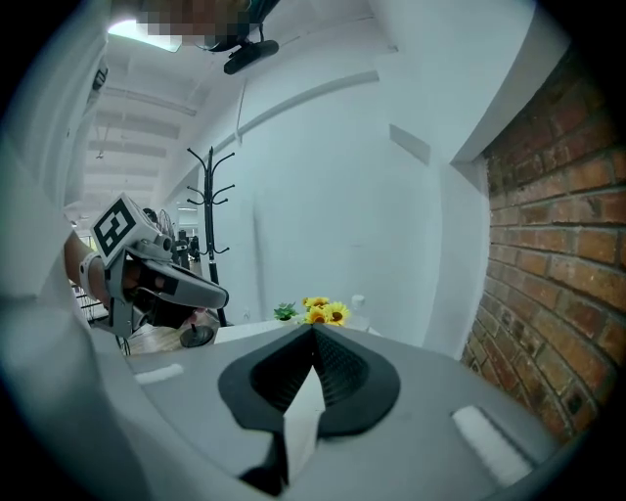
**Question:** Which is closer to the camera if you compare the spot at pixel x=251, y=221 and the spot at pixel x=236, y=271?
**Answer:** spot at pixel x=251, y=221

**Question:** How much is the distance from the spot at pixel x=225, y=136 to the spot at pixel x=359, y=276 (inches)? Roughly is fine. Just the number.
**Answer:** 71

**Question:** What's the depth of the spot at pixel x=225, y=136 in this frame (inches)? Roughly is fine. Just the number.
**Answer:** 47

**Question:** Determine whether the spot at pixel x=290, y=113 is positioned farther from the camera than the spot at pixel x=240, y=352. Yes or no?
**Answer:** yes

